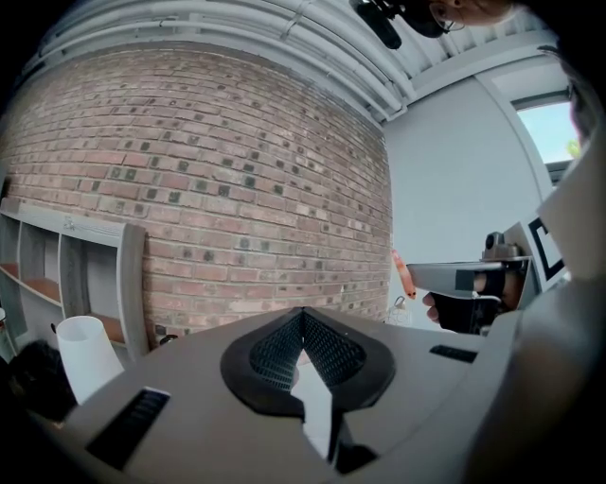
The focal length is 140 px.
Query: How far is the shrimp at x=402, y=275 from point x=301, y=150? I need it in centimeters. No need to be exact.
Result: 68 cm
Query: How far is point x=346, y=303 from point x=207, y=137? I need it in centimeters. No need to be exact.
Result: 100 cm
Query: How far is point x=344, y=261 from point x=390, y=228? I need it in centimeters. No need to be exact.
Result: 57 cm
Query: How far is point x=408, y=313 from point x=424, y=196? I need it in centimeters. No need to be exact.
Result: 83 cm
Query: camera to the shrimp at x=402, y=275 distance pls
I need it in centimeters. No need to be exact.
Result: 12 cm
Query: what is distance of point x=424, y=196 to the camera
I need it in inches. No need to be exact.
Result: 32 in
